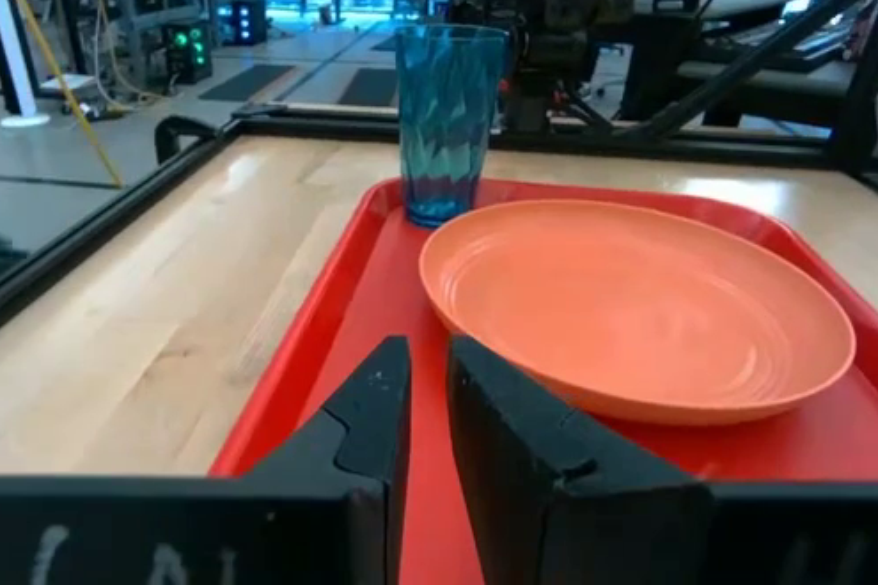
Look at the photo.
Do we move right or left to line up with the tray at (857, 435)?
Right.
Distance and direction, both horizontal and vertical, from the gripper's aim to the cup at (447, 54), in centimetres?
Right: 4.5 centimetres, up: 6.2 centimetres.
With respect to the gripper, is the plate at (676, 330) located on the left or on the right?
Right.
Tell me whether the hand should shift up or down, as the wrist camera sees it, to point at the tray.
Down.
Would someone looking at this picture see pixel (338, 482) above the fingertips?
No.
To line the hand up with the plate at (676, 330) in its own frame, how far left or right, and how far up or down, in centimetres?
Right: 18.5 centimetres, down: 10.6 centimetres.
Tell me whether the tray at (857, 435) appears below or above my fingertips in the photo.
Below.
